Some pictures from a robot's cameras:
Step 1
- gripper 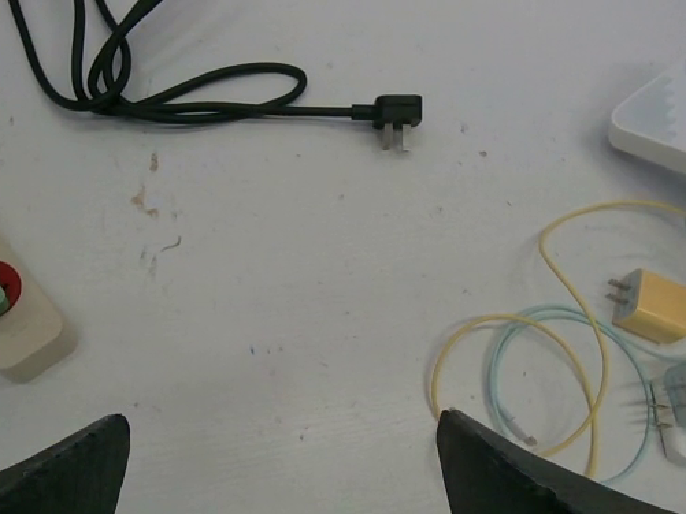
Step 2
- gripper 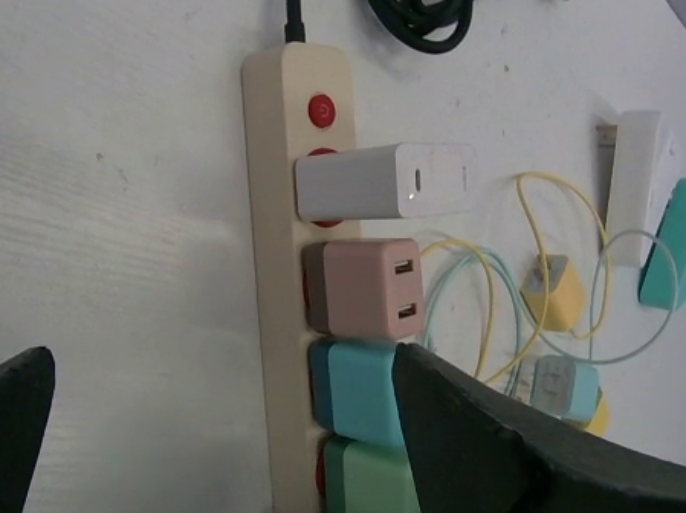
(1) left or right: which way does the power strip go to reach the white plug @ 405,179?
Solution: Right
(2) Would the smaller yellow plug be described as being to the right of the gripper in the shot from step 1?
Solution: Yes
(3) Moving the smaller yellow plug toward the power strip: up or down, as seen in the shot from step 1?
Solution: Up
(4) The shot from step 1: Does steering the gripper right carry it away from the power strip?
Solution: No
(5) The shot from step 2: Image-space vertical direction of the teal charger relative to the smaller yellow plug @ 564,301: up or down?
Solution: Down
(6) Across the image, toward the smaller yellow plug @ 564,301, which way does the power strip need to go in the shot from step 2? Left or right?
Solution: Right
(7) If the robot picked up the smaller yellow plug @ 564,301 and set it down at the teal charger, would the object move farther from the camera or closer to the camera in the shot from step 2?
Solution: Closer
